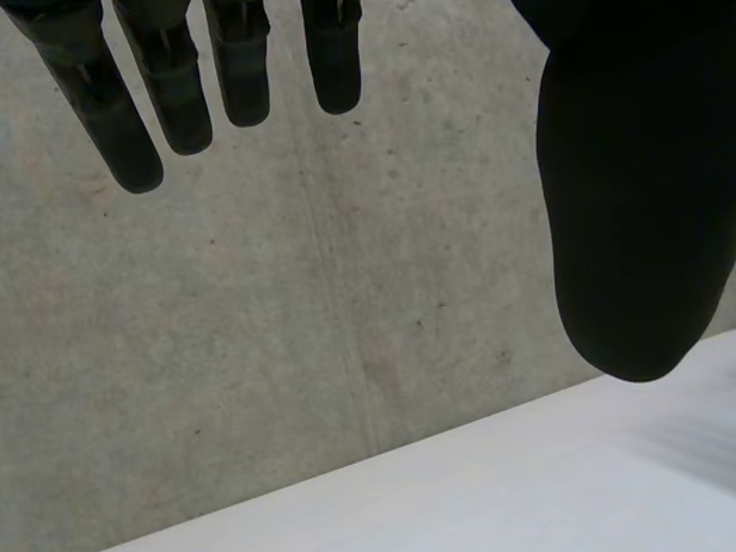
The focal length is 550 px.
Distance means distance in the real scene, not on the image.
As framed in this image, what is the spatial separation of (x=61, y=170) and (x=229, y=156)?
0.619 feet

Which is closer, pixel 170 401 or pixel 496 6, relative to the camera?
pixel 170 401

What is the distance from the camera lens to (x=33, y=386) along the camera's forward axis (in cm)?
59.4

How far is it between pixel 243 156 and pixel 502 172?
356 mm

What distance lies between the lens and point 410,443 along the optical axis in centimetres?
73.7

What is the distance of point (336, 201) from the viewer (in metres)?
0.706

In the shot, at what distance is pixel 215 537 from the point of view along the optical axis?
584 millimetres

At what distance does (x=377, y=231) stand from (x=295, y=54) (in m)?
0.244

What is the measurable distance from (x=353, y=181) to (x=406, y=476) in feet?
1.205

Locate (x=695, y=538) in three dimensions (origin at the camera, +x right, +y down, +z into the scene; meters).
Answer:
(0.245, 0.197, 0.416)

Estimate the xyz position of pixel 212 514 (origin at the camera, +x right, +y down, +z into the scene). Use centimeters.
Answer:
(-18.6, 28.7, 64.5)

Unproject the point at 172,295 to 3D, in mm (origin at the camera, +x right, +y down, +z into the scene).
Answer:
(-232, 23, 642)

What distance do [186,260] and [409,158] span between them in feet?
1.040

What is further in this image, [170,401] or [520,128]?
[520,128]

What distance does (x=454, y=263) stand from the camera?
0.758 metres

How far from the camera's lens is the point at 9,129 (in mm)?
587

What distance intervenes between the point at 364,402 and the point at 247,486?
18.0cm

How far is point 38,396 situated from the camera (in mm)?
596

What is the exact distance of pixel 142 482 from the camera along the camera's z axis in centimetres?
63.1

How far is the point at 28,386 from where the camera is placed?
0.593 meters
